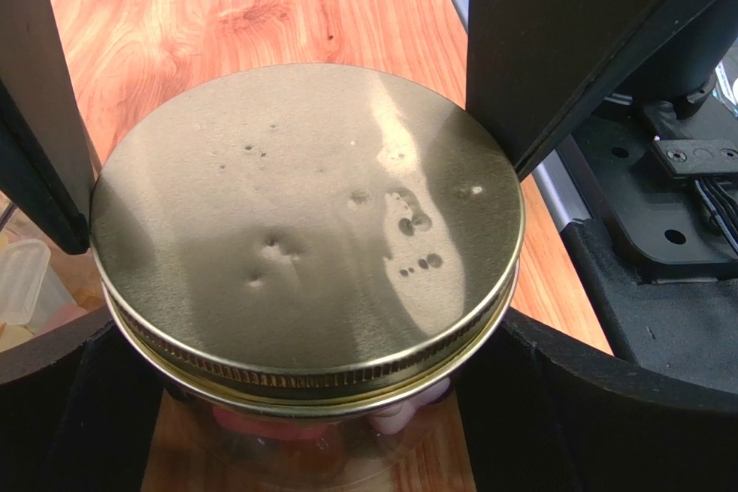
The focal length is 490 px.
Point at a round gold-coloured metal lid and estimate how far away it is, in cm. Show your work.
Pixel: (306, 233)
Opposite edges: (93, 251), (520, 251)
Size in pixels = 520 − 93 = 427 px
True size ≈ 7.2 cm
Distance from the camera = focal length × true size / size in pixels = 490 × 7.2 / 427 = 8.3 cm
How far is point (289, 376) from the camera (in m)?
0.069
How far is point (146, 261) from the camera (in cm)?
8.2
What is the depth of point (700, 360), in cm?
13.4
